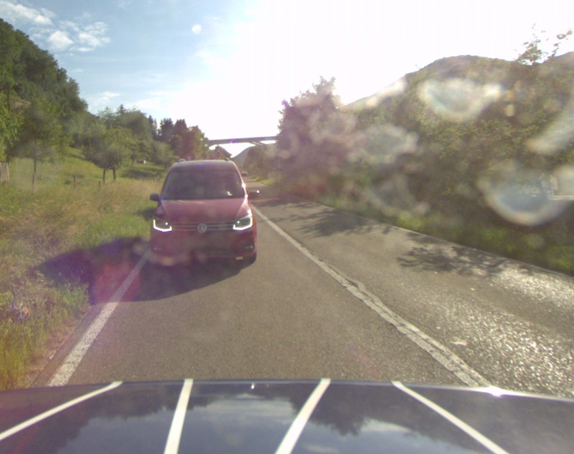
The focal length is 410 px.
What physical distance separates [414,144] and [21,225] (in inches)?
552

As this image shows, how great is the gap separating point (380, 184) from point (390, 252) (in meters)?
9.06

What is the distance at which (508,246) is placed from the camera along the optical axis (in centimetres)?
860

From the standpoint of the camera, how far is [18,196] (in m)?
10.6

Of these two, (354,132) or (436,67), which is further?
(354,132)

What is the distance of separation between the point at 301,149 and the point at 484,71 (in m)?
14.4

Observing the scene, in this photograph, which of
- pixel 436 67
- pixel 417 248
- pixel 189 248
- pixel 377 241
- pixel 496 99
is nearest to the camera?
pixel 189 248

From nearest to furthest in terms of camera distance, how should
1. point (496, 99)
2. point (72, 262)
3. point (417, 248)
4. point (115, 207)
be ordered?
point (72, 262)
point (417, 248)
point (115, 207)
point (496, 99)

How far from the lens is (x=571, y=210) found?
37.7 ft

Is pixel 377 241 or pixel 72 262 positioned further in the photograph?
pixel 377 241

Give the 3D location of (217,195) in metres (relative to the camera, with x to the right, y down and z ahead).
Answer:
(-1.47, -0.64, 8.22)

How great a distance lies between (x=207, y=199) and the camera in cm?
745

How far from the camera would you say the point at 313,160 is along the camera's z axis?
27651 mm

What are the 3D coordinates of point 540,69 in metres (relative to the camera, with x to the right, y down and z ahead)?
(11.05, -7.27, 20.95)

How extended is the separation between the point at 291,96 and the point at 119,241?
2790 centimetres

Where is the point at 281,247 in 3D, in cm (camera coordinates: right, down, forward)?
(-21, 42, 904)

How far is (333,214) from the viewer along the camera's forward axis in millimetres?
14971

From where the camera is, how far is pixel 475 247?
29.3 ft

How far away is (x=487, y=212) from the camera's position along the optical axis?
1281 cm

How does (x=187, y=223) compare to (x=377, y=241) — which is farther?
(x=377, y=241)

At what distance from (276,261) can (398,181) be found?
1011cm

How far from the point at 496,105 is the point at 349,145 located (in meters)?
9.61

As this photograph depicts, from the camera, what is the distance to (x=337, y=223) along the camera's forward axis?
12702mm
